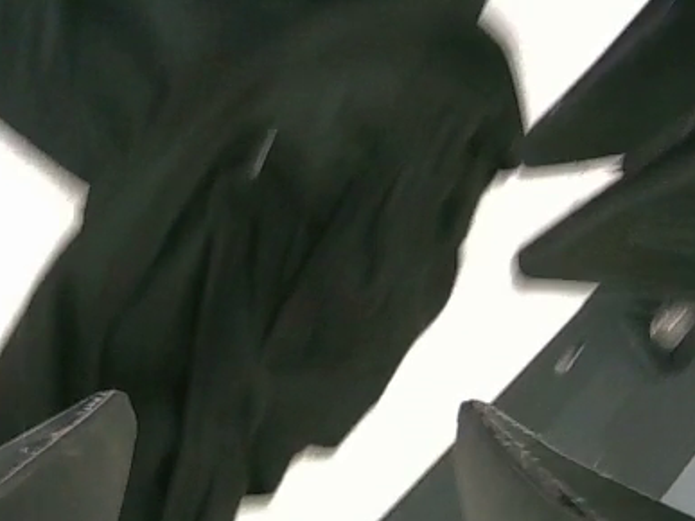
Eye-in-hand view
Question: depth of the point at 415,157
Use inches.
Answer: Around 12in.

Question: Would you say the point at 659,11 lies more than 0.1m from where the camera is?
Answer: Yep.

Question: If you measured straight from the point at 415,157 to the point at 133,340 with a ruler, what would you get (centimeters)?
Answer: Around 14cm.

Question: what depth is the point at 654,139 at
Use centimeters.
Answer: Around 22cm.

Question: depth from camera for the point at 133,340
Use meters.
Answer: Around 0.23m.

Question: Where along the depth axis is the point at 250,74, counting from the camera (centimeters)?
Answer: Around 30cm.

